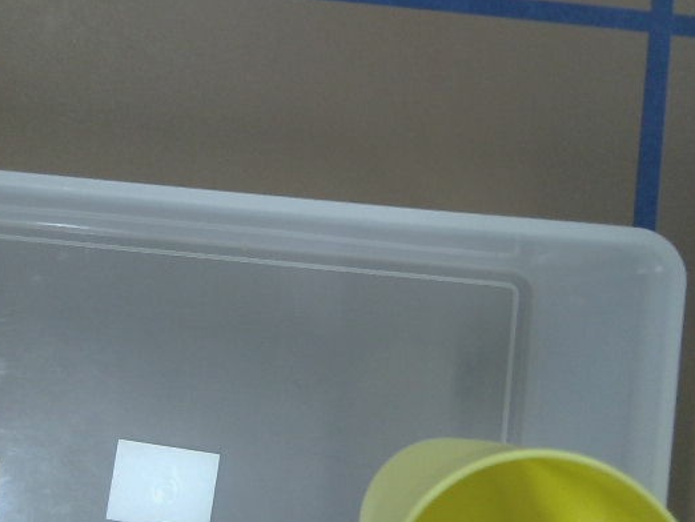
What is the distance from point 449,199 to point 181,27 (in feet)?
0.47

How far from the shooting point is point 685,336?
27.6 cm

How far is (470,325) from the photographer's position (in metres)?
0.27

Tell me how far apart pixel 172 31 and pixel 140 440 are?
18.2 centimetres

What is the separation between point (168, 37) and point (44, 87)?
2.36 inches

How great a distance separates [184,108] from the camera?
0.901 feet

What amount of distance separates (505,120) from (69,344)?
21.6cm

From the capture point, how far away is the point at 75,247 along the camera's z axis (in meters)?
0.27

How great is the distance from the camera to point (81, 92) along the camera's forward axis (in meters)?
0.27

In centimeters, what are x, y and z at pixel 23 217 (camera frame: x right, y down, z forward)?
(-14.3, -1.9, 26.9)

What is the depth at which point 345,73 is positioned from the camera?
27.7 centimetres

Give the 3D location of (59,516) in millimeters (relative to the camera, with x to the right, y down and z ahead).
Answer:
(-125, 111, 265)

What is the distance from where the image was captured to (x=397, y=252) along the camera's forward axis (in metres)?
0.27

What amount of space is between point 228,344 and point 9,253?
0.345 ft

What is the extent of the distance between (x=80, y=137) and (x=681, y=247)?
270mm

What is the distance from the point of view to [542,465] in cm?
20.2

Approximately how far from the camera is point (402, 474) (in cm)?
20.2

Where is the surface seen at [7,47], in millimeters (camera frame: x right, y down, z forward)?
(-154, -97, 274)
